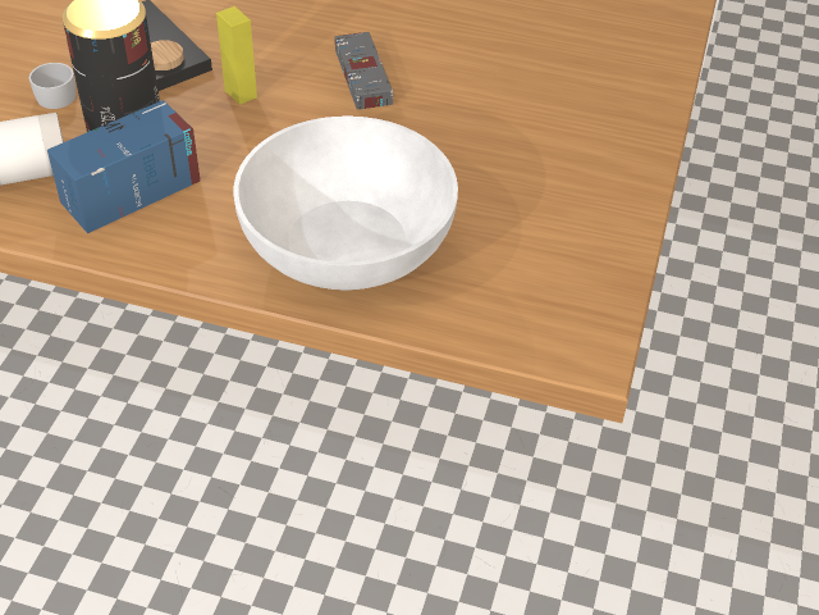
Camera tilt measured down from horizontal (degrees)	47 degrees
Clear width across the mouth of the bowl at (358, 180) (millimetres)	163 mm
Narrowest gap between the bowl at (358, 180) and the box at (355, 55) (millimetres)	96 mm
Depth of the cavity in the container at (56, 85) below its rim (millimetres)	21 mm
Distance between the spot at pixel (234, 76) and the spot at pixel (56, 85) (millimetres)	169 mm
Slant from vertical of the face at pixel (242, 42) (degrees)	0 degrees
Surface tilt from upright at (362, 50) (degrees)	90 degrees
